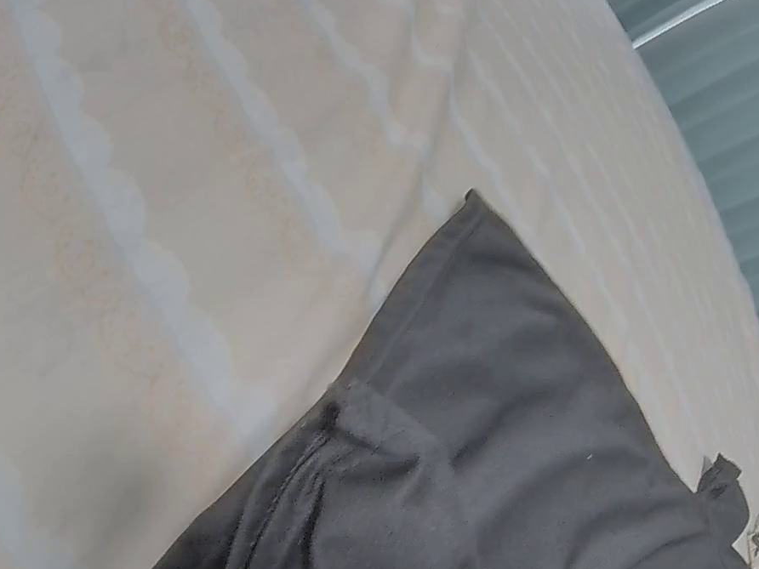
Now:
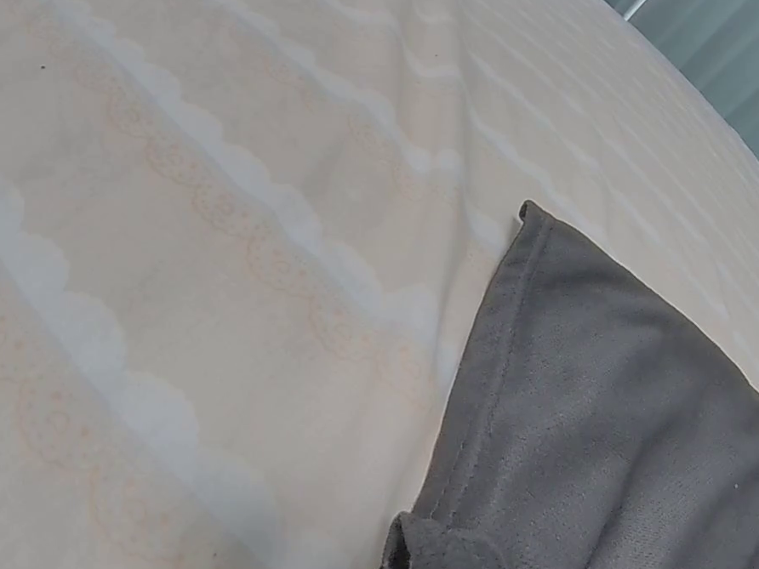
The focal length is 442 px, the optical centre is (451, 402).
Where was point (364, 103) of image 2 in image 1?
[365, 75]
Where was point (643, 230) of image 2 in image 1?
[571, 238]
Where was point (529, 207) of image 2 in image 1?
[472, 194]
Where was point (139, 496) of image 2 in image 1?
[135, 328]
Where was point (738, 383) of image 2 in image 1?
[616, 380]
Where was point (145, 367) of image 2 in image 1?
[157, 238]
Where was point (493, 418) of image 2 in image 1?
[401, 340]
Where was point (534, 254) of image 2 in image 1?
[466, 232]
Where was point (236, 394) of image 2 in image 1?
[220, 274]
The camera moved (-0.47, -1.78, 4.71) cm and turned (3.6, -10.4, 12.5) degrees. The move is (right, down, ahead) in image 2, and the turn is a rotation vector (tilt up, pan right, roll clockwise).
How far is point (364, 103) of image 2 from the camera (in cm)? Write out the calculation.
Same point in image 1: (365, 75)
Lens distortion: too large to triangulate
Estimated depth: about 18.1 cm
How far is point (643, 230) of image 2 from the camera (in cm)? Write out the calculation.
Same point in image 1: (571, 238)
Lens distortion: too large to triangulate
Estimated depth: about 28.0 cm
